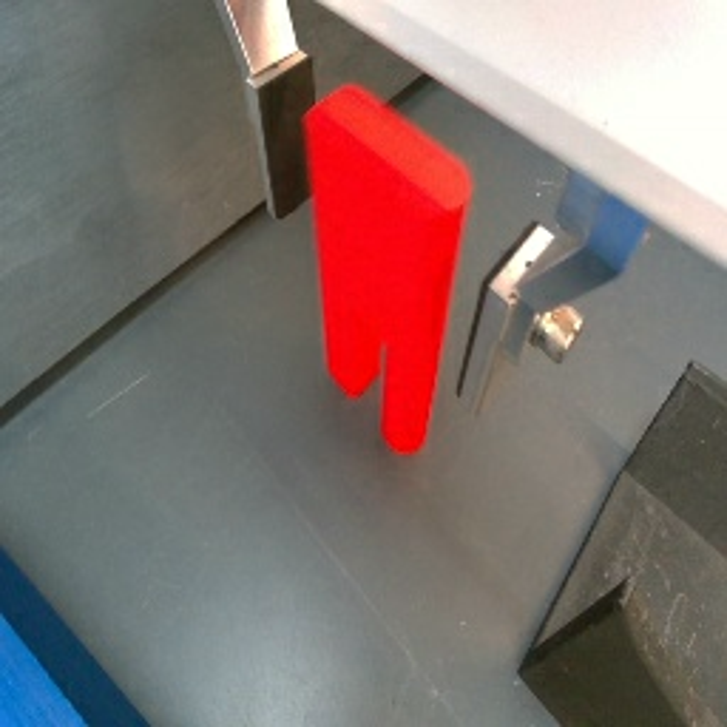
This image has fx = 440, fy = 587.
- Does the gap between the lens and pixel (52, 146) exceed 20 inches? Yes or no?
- no
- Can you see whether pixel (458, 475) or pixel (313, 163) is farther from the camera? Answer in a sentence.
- For pixel (458, 475) versus pixel (313, 163), the deeper object is pixel (458, 475).
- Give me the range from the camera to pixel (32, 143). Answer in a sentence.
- Seen from the camera, pixel (32, 143) lies at a depth of 7.8 inches.
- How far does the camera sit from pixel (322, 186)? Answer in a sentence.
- The depth of pixel (322, 186) is 5.6 inches.
